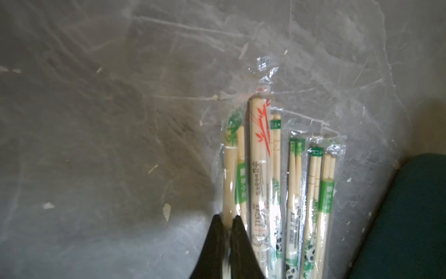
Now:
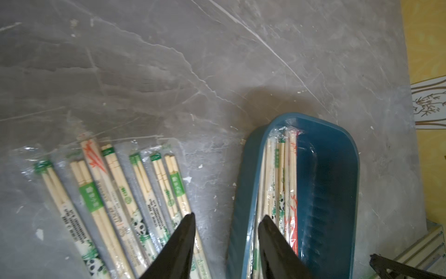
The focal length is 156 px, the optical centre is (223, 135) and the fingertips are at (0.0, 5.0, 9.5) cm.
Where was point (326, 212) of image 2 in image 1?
out of view
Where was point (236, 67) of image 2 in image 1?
[425, 62]
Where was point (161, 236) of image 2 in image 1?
[292, 256]
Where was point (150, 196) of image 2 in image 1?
[298, 203]
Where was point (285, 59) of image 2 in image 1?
out of view
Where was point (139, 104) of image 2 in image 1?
[320, 69]
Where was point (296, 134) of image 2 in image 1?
out of view
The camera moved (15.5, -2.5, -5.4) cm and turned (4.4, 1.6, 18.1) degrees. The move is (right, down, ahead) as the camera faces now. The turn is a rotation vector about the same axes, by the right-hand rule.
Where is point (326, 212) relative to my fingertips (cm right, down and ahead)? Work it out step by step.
In image 1: out of view, so can't triangulate
Estimated depth ~ 23.7 cm
Right of the camera ~ 15.7 cm
Down from the camera ~ 10.9 cm
From the fingertips = (right, down, depth) - fingertips = (15.7, 10.9, 23.7) - (0.0, 5.0, 9.5) = (15.7, 5.9, 14.2) cm
Would closing now pinch that exact spot? no
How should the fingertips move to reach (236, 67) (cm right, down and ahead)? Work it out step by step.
In image 1: (425, 62)
Lens distortion: small
Corrected for the turn = (425, 62) rotated by (-4.4, -1.6, -18.1) degrees = (377, 25)
Parallax in x = 377 - 236 = 141 px
Pixels from centre = 377 - 223 = 154 px
Depth = (focal length * move right - pixels from centre * move ahead) / parallax = (156 * 15.5 - 154 * (-5.4)) / 141 = (2418 - (-831.6)) / 141 = 3249.6 / 141 = 23.0 cm
Right of the camera ~ 1.8 cm
Down from the camera ~ -9.4 cm
From the fingertips = (right, down, depth) - fingertips = (1.8, -9.4, 23.0) - (0.0, 5.0, 9.5) = (1.8, -14.4, 13.5) cm
Would closing now pinch that exact spot? no
